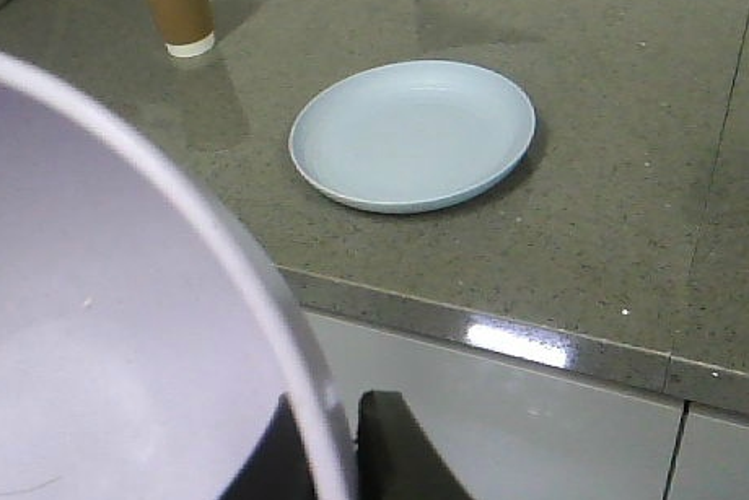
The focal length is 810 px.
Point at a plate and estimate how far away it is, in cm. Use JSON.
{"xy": [411, 135], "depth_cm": 76.6}
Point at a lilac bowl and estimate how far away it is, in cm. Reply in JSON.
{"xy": [21, 375], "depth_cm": 16.0}
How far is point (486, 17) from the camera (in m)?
0.932
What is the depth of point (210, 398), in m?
0.146
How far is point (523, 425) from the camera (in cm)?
67.9
